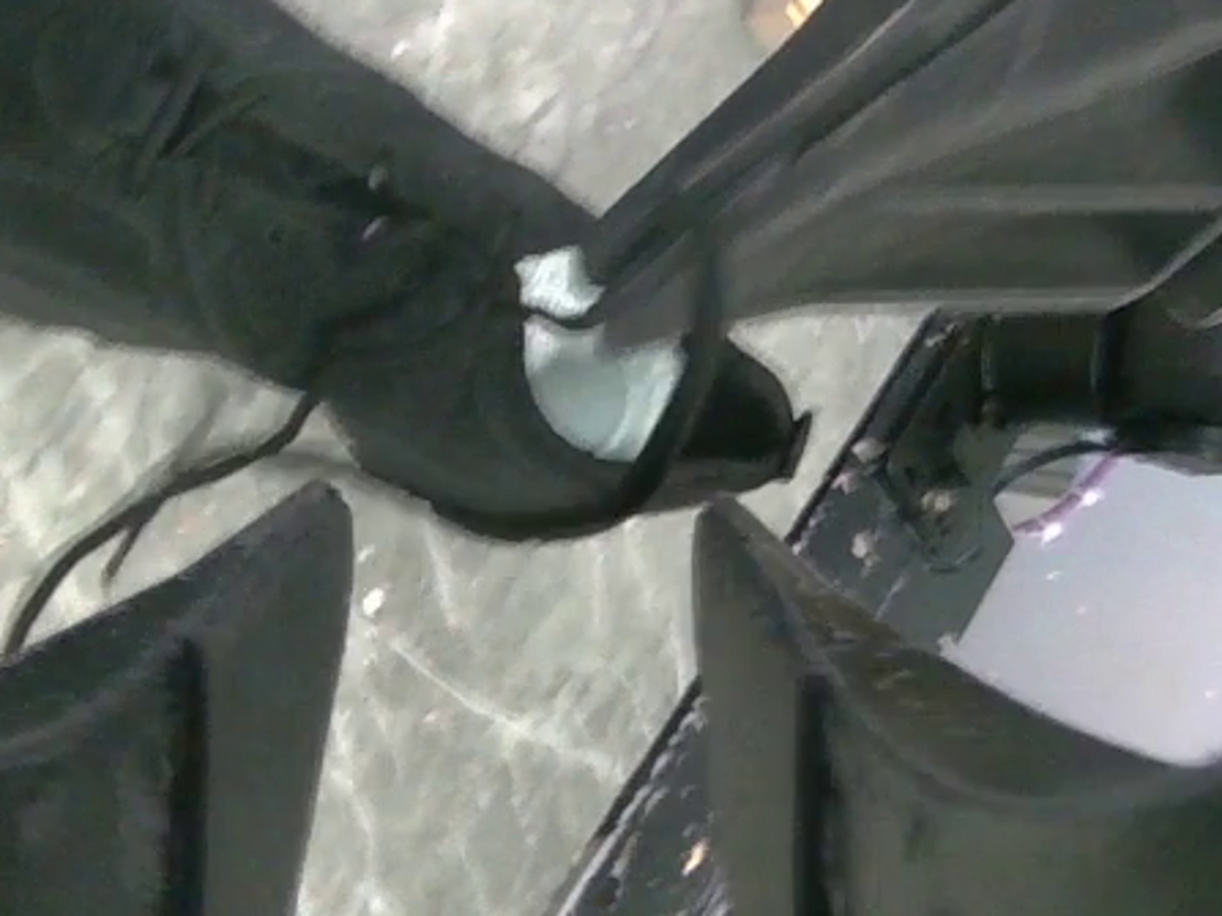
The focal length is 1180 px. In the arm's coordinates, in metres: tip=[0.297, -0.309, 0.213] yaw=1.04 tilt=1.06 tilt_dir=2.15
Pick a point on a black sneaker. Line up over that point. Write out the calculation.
Black sneaker: at (83, 127)
Spot straight below the gripper: (73, 433)
Gap right in the picture ≈ -0.018 m
Gap up in the picture ≈ 0.066 m
Picture right, in the arm's axes = (cos(yaw), sin(yaw)) = (cos(1.04), sin(1.04)) = (0.506, 0.862)
Picture up, in the arm's axes = (-sin(yaw), cos(yaw)) = (-0.862, 0.506)
Move = gap right × picture right + gap up × picture up = -0.018 × (0.506, 0.862) + 0.066 × (-0.862, 0.506) = (-0.066, 0.018) m
Goal = tip + move = (0.297, -0.309) + (-0.066, 0.018) = (0.231, -0.291) m
Length of the move = √((-0.066)² + 0.018²) = 0.068 m
Lined up already (within 0.02 m)? 0.068 ≥ 0.02, so no
